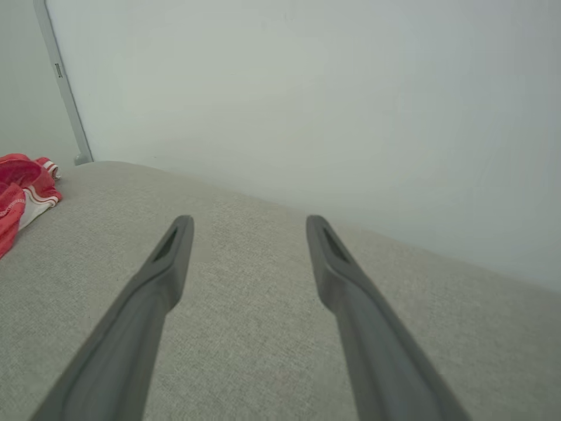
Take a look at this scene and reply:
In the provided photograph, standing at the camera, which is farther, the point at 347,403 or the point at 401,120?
the point at 401,120

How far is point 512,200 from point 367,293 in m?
0.447

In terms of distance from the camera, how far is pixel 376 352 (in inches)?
2.58

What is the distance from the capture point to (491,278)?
0.314m

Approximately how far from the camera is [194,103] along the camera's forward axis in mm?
588

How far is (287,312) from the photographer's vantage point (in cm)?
23.9

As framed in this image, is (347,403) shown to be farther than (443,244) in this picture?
No

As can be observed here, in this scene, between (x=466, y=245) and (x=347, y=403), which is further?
(x=466, y=245)

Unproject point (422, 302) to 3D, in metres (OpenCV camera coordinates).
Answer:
(0.124, 0.080, 0.263)

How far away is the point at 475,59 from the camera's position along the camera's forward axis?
36.3cm

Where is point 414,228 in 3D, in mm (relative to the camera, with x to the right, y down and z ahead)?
(217, 30, 493)

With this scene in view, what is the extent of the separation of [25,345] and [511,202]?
0.566 meters

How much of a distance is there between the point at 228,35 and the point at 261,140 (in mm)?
190

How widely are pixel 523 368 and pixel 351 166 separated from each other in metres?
0.341

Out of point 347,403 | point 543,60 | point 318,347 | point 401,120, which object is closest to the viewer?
point 347,403

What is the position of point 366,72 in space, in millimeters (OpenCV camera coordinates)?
(122, -198, 421)

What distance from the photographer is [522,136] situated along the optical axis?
377 mm

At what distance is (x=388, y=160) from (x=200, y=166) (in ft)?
1.340

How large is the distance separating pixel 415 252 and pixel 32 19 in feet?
3.264

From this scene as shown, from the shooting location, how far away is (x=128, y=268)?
0.266m

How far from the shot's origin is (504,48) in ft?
1.136

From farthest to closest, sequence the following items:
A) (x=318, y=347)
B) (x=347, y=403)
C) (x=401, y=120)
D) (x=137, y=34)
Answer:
1. (x=137, y=34)
2. (x=401, y=120)
3. (x=318, y=347)
4. (x=347, y=403)

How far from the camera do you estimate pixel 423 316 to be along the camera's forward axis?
0.249 m
